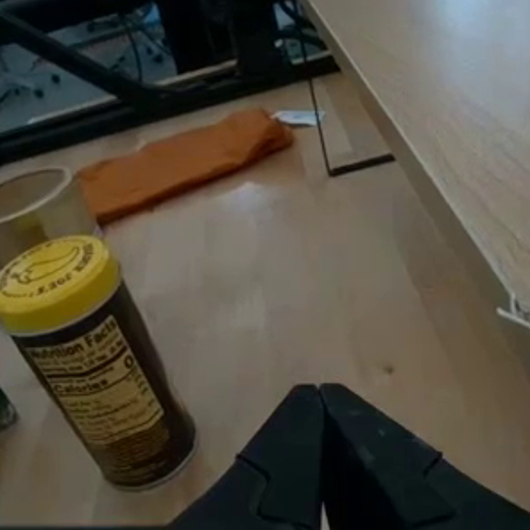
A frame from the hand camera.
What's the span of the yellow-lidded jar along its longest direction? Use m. 0.117
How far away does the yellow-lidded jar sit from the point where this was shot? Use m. 0.208
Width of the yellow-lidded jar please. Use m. 0.045
